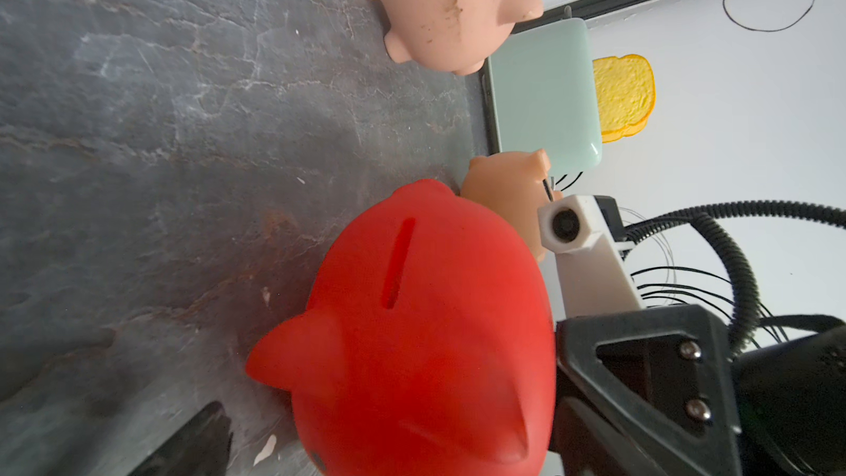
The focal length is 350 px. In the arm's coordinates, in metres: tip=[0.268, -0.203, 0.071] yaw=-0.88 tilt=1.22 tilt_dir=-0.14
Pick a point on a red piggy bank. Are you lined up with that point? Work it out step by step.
Red piggy bank: pixel (413, 361)
Going straight down, the gripper lands at: (223, 374)
Error right in the image ≈ -0.005 m (measured parallel to the ground, though from here the point appears right of the landing spot)
Error up in the image ≈ 0.011 m
Image right, in the arm's axes = (cos(yaw), sin(yaw)) = (cos(-0.88), sin(-0.88)) = (0.637, -0.771)
Image up, in the arm's axes = (-sin(yaw), cos(yaw)) = (0.771, 0.637)
Move = error right × image right + error up × image up = -0.005 × (0.637, -0.771) + 0.011 × (0.771, 0.637) = (0.005, 0.011) m
Target = tip + move = (0.268, -0.203) + (0.005, 0.011) = (0.273, -0.192) m
Length of the move = √(0.005² + 0.011²) = 0.012 m
Lined up (within 0.02 m)? 0.012 < 0.02, so yes
